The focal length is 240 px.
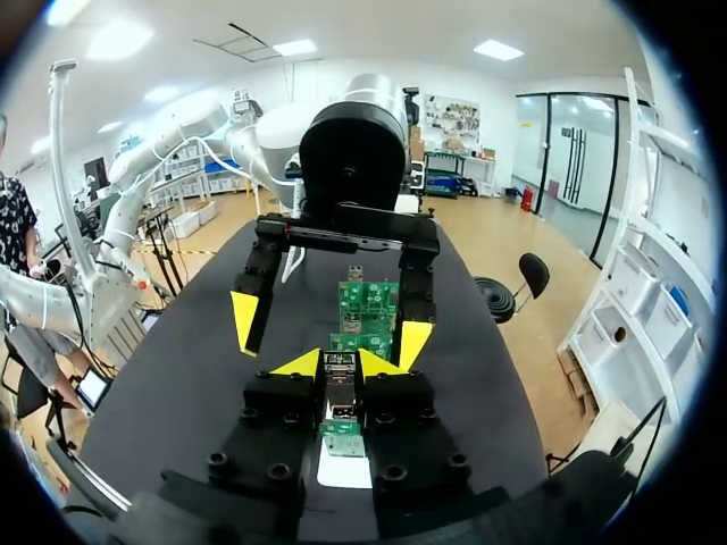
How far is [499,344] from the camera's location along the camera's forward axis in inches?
13.32

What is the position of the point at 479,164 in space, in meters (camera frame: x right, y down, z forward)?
(2.393, -1.836, 3.618)

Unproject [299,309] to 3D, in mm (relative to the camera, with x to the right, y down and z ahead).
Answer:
(-92, 84, 437)

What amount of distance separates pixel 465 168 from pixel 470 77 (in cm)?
178.2

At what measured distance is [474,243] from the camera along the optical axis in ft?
7.294

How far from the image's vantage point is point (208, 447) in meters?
0.195

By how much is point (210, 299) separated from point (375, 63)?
425.2cm

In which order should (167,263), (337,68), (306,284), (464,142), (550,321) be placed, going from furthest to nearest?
(464,142)
(337,68)
(167,263)
(550,321)
(306,284)

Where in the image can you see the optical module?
[339, 397]

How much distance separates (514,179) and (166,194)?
7.267 m

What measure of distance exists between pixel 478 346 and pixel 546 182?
443.9 centimetres

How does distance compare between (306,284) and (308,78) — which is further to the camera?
(308,78)

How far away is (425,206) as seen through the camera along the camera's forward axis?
3126 millimetres

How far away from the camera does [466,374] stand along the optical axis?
0.981 feet

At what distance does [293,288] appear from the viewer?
0.488 m

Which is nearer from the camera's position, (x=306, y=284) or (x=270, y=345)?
(x=270, y=345)

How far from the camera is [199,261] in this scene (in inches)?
82.11

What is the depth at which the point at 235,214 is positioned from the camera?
3.146 metres
